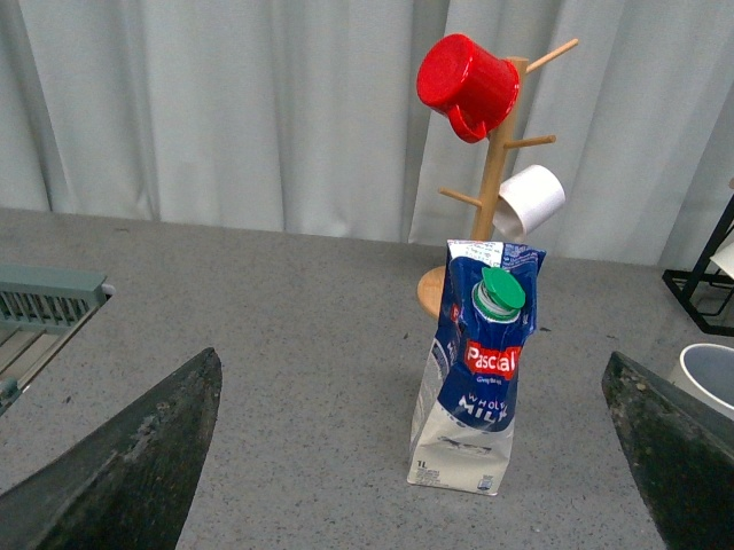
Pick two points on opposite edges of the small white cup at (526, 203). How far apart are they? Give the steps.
Real size ≈ 6.1 cm
Opposite edges: (507, 181), (542, 221)
Apparent size = sqrt((542 - 507)^2 + (221 - 181)^2) = 53 px
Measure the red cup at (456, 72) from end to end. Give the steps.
Real size ≈ 9.3 cm
Opposite edges: (431, 48), (504, 118)
Apparent size = sqrt((504 - 431)^2 + (118 - 48)^2) = 101 px
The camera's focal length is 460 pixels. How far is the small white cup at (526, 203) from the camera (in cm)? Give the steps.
Depth = focal length * real size / apparent size = 460 * 6.1 / 53 = 52.9 cm
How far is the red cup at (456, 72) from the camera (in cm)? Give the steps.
Depth = focal length * real size / apparent size = 460 * 9.3 / 101 = 42.4 cm
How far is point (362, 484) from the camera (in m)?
0.375
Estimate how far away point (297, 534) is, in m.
0.338
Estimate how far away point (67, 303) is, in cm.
58.1
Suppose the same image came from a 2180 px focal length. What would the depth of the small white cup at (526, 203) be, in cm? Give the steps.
Depth = focal length * real size / apparent size = 2180 * 6.1 / 53 = 250.9 cm
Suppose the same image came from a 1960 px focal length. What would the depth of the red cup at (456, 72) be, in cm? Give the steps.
Depth = focal length * real size / apparent size = 1960 * 9.3 / 101 = 180.5 cm
